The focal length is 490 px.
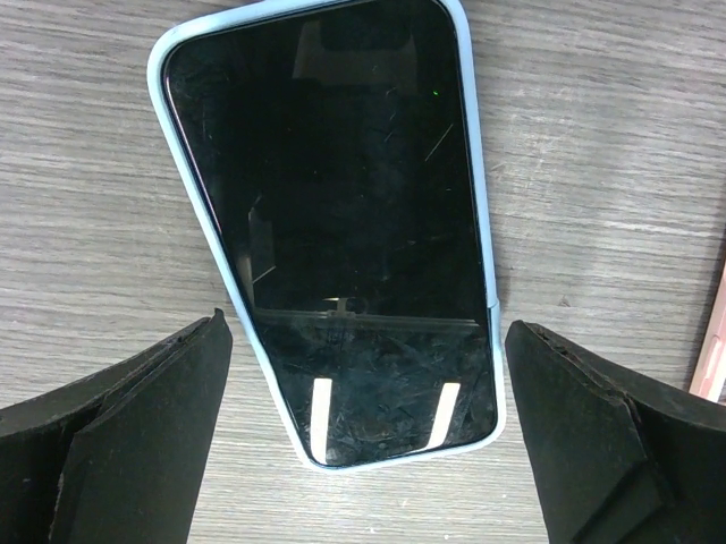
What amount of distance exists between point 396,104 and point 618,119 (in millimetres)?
62

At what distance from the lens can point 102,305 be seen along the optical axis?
15.8 centimetres

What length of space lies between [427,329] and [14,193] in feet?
0.408

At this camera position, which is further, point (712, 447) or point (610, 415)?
point (610, 415)

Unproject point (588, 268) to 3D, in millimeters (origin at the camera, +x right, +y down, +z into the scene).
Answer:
(71, -1, 152)

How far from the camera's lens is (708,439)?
6.1 centimetres

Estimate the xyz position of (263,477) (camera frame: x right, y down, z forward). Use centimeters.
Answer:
(-4.0, 8.3, 19.9)

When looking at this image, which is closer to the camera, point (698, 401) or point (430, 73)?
point (698, 401)

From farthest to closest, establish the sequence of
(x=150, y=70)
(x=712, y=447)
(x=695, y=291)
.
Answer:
(x=695, y=291)
(x=150, y=70)
(x=712, y=447)

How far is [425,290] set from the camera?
14.4 cm

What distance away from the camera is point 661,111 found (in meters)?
0.129

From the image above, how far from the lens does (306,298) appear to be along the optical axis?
143mm

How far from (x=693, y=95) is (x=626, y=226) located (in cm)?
3.9

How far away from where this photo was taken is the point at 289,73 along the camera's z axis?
115 mm

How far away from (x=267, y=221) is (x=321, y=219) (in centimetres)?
1.5

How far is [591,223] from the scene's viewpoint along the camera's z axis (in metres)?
0.144

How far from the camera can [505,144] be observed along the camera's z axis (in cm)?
13.3

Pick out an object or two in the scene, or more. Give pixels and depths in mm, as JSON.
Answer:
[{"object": "light blue case", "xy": [481, 215], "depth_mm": 133}]
